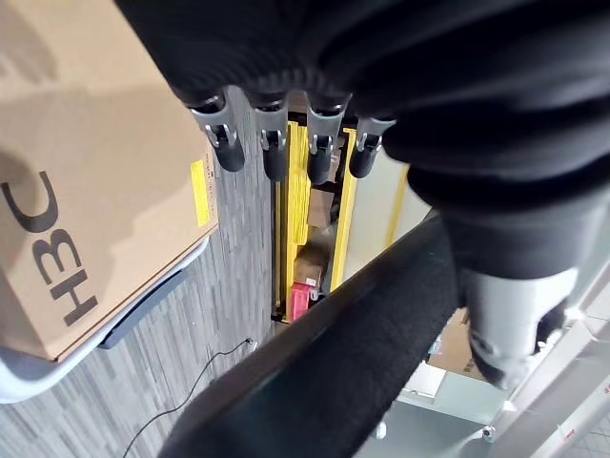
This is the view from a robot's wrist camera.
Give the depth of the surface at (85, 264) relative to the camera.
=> About 33.4 cm from the camera.
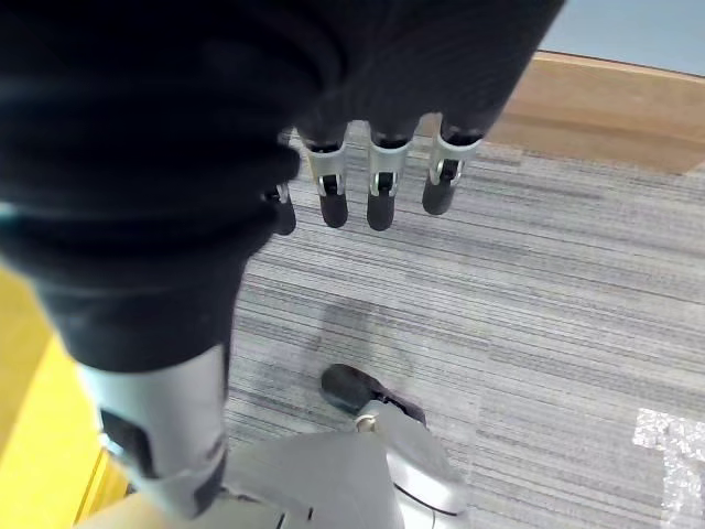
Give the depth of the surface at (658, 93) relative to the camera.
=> About 43.1 cm from the camera.
